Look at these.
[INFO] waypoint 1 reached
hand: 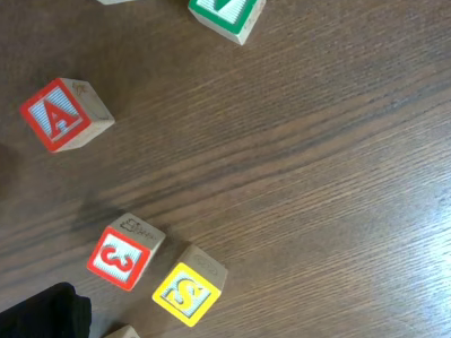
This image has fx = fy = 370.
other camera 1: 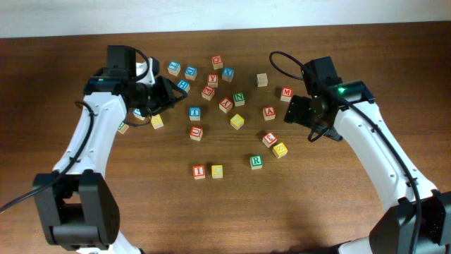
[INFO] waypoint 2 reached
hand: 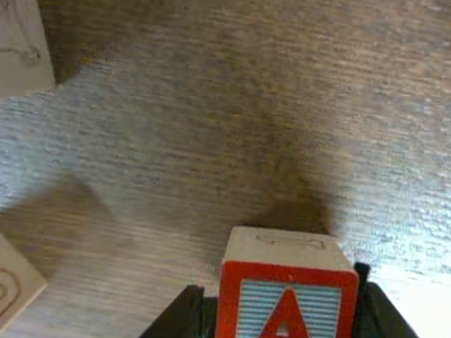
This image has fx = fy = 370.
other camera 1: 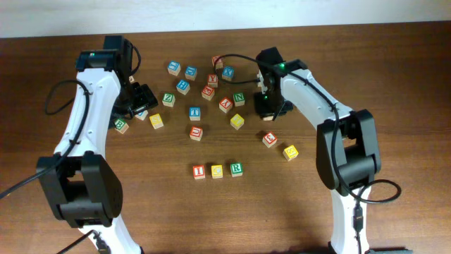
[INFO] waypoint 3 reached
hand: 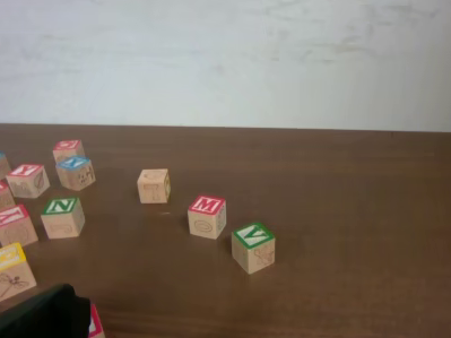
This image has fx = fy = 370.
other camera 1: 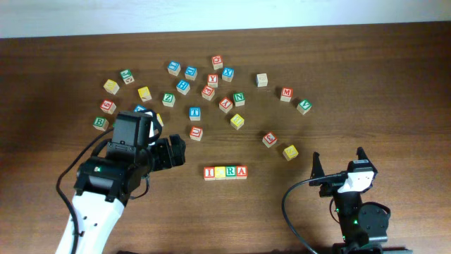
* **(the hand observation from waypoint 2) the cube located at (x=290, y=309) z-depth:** 3.1 inches
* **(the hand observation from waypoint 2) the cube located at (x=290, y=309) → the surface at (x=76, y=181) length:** 2.9 inches
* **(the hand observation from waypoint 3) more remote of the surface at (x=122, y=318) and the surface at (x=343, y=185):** The surface at (x=343, y=185)
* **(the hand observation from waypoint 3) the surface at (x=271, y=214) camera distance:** 16.2 inches
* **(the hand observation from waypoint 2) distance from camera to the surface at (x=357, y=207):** 4.1 inches
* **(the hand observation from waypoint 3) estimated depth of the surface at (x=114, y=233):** 15.6 inches
